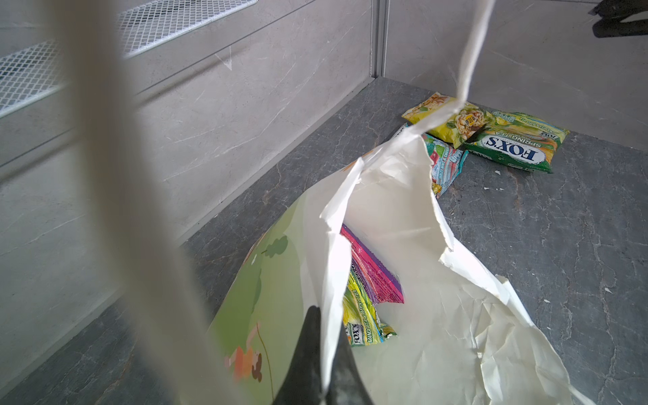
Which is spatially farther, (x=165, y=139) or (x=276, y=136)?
(x=276, y=136)

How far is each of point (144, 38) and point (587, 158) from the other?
2.309 ft

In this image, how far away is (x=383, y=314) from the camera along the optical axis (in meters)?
0.271

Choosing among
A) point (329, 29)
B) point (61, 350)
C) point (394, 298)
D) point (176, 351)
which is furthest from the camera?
point (329, 29)

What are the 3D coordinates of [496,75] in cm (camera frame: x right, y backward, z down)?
(41.7, -54.5, -26.3)

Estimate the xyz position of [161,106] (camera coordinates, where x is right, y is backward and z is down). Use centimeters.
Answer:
(-24.6, -34.1, -12.1)

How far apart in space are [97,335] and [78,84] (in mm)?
341

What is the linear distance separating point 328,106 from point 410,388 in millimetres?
575

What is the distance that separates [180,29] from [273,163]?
30.8cm

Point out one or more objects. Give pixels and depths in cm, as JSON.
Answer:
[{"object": "yellow-green snack", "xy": [365, 315], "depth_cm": 24.5}]

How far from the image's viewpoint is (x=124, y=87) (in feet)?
0.988

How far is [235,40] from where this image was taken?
0.381 m

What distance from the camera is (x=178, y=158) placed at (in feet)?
1.280

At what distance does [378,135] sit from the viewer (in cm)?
53.2

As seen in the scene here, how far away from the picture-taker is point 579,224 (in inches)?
13.85

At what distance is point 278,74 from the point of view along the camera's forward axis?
47.0cm

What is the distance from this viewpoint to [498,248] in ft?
1.138

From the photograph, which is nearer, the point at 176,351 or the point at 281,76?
the point at 176,351
